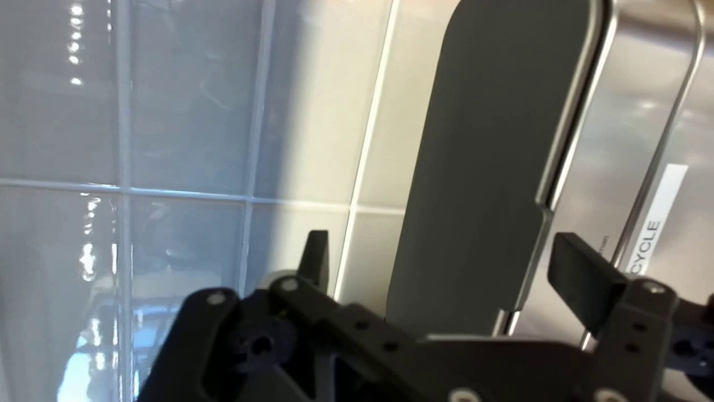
**Need depth of the spot at column 111, row 143 from the camera. Report lengths in metres.**
~0.333 m.

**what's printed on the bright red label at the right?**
the label is white, not red; "cycle" is readable

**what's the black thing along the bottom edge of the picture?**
the robot's gripper

**depth of the tile wall @ column 189, row 112
Report lengths in metres.**
~0.342 m.

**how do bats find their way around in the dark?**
most bats use echolocation, making calls and listening for the echoes.

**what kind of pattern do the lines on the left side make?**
a grid of grout lines

**Which has more distance from the camera: the spot at column 38, row 312 or the spot at column 653, row 264?**
The spot at column 38, row 312.

**What's the distance from my viewpoint to the spot at column 93, row 230? Report lengths in metres.**
~0.354 m.

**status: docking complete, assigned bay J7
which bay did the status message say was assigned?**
the assigned bay is J7.

